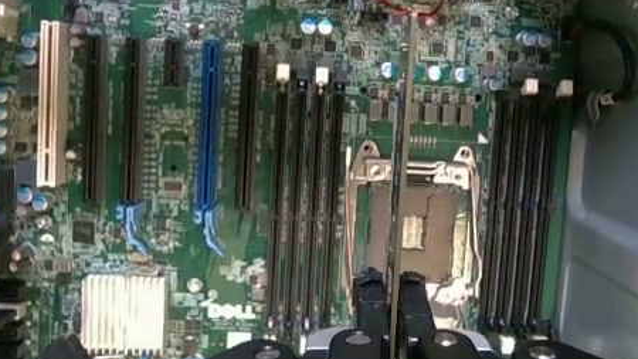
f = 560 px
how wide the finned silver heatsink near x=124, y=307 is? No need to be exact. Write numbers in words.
four centimetres

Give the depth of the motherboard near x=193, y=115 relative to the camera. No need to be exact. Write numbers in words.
thirty-one centimetres

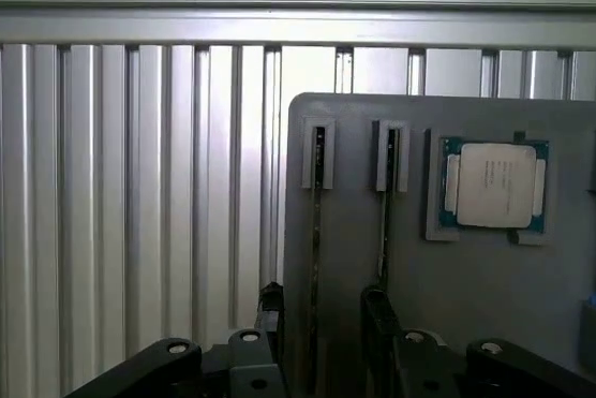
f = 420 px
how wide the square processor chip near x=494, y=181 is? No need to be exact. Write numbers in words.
five centimetres

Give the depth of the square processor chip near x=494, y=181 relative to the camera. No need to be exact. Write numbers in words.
twenty-one centimetres

